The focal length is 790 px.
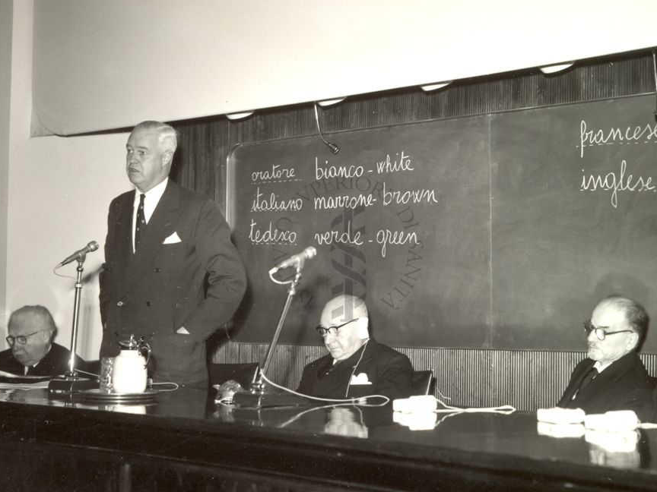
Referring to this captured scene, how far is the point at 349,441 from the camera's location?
1.76 meters

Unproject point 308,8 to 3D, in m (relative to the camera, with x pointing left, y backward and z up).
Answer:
(0.09, -3.74, 1.12)

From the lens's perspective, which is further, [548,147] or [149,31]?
[149,31]

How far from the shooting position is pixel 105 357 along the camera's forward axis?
114 inches

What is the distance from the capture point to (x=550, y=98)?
11.2 feet

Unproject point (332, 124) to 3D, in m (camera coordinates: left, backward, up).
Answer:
(-0.02, -4.12, 0.63)

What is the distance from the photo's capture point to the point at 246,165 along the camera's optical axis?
14.5ft

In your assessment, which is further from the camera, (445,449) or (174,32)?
(174,32)

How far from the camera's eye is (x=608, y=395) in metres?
2.66

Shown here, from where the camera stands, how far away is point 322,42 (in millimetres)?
3688

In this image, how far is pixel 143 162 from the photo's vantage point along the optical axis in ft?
10.4

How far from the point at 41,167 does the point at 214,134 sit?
1.09 m

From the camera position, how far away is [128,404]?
2.37m

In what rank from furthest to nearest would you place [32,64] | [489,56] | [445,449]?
[32,64] > [489,56] > [445,449]

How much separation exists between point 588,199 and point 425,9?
1058 mm

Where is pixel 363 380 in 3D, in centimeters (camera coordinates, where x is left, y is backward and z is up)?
(-13, -291, -49)

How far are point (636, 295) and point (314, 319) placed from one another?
1628 mm

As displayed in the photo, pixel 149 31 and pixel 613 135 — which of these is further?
pixel 149 31

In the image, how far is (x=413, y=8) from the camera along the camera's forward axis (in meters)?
3.39

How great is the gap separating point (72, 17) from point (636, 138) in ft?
10.3

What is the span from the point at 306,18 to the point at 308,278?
51.3 inches

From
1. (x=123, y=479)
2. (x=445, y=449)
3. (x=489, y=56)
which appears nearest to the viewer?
(x=445, y=449)

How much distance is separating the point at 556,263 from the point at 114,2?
2.79m
